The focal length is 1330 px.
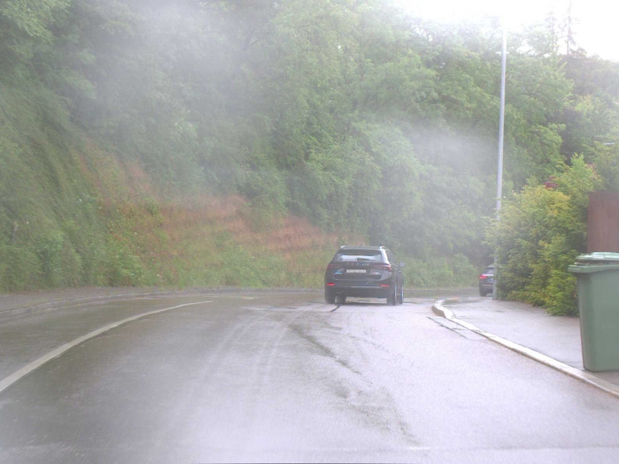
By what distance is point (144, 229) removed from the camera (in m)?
39.8

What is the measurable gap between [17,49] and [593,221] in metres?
16.0

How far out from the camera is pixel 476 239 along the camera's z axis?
79.7 meters

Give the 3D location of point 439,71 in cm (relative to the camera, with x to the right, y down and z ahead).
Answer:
(706, -863, 7179)

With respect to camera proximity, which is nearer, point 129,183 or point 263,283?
point 129,183

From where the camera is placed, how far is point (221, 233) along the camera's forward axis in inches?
1900

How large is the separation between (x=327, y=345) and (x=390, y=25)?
176 ft

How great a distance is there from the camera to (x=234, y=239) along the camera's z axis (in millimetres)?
49863

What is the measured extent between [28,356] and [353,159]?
4990 cm

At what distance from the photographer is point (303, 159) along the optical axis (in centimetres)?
5974

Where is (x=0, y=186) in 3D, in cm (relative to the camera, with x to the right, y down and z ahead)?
(-617, -91, 2642)

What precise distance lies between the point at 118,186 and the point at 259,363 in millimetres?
26836

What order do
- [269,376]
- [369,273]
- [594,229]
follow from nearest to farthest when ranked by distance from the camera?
[269,376]
[594,229]
[369,273]

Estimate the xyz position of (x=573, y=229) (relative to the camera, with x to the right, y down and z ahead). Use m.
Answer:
(4.43, -0.03, 22.27)

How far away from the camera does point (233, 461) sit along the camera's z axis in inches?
310

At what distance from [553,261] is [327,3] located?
108 ft

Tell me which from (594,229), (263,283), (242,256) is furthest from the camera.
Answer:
(242,256)

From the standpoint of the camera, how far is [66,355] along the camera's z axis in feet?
45.4

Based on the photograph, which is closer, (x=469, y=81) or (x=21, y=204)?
(x=21, y=204)

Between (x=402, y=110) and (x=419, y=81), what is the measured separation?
249 centimetres

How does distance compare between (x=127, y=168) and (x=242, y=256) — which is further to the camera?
(x=242, y=256)

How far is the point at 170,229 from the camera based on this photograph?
1707 inches

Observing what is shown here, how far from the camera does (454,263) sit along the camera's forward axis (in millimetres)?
76614
